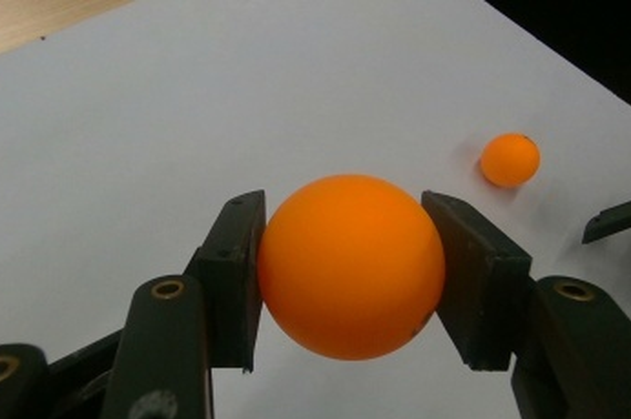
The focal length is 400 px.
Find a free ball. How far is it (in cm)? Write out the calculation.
Pixel: (511, 161)
Endpoints: (509, 133), (509, 188)
Apparent size = 188 - 133 = 55 px
Real size ≈ 4.0 cm
Distance from the camera = focal length * real size / apparent size = 400 * 4.0 / 55 = 29.1 cm
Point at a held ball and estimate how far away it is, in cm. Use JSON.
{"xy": [352, 266], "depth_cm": 7.7}
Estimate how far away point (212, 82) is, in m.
0.283
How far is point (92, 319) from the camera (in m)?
0.197
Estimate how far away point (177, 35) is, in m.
0.294
